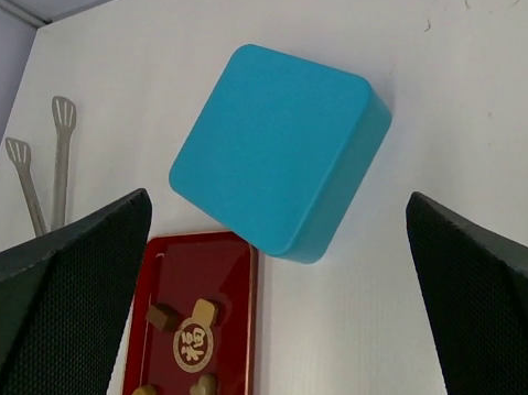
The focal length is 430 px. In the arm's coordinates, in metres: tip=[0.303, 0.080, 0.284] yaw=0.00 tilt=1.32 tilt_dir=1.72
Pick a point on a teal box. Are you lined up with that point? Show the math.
Teal box: pixel (275, 157)
Going straight down, the gripper lands at: (443, 282)
Offset right in the picture ≈ -0.126 m
Offset up in the picture ≈ 0.114 m
Picture right, in the arm's axes = (cos(yaw), sin(yaw)) = (cos(0.00), sin(0.00)) = (1.000, 0.000)
Picture up, in the arm's axes = (-sin(yaw), cos(yaw)) = (0.000, 1.000)
Move = offset right * picture right + offset up * picture up = -0.126 * (1.000, 0.000) + 0.114 * (0.000, 1.000) = (-0.126, 0.114) m
Target = tip + move = (0.303, 0.080) + (-0.126, 0.114) = (0.177, 0.194) m
Length of the move = sqrt((-0.126)^2 + 0.114^2) = 0.170 m
Lined up (within 0.02 m)? 0.170 >= 0.02, so no
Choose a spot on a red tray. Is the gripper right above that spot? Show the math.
Red tray: pixel (211, 266)
Going straight down, the gripper lands at: (443, 282)
Offset right in the picture ≈ -0.248 m
Offset up in the picture ≈ 0.028 m
Picture right, in the arm's axes = (cos(yaw), sin(yaw)) = (cos(0.00), sin(0.00)) = (1.000, 0.000)
Picture up, in the arm's axes = (-sin(yaw), cos(yaw)) = (0.000, 1.000)
Move = offset right * picture right + offset up * picture up = -0.248 * (1.000, 0.000) + 0.028 * (0.000, 1.000) = (-0.248, 0.028) m
Target = tip + move = (0.303, 0.080) + (-0.248, 0.028) = (0.055, 0.108) m
Length of the move = sqrt((-0.248)^2 + 0.028^2) = 0.250 m
Lined up (within 0.02 m)? 0.250 >= 0.02, so no
